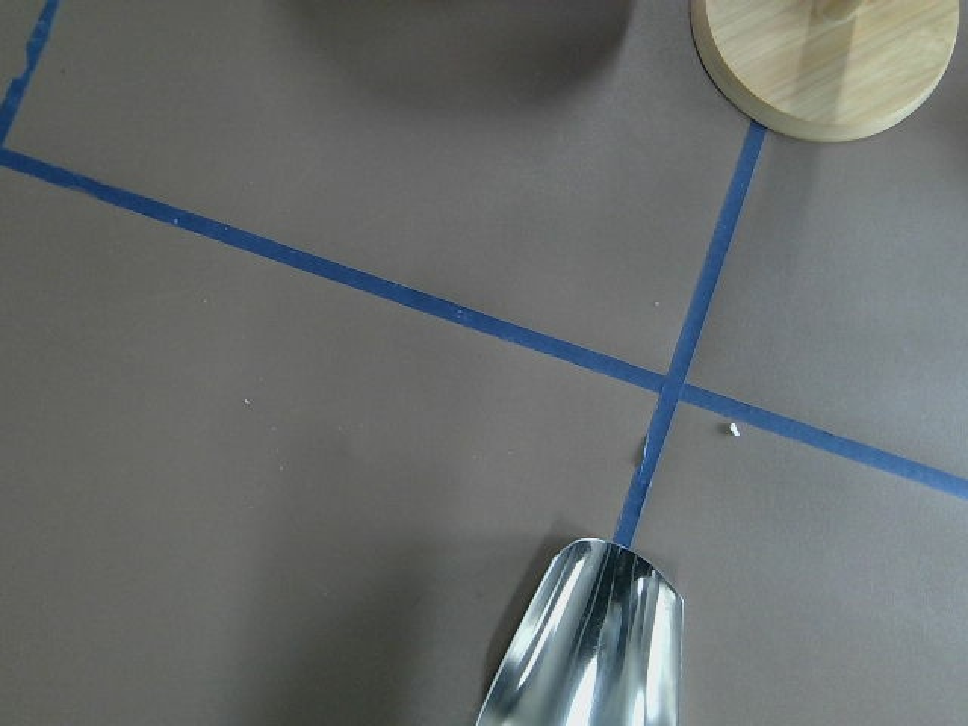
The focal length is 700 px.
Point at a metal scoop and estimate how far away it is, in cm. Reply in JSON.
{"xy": [593, 657], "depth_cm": 34.6}
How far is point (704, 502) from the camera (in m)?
0.376
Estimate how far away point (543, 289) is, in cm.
38.5
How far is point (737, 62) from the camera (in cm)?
38.6
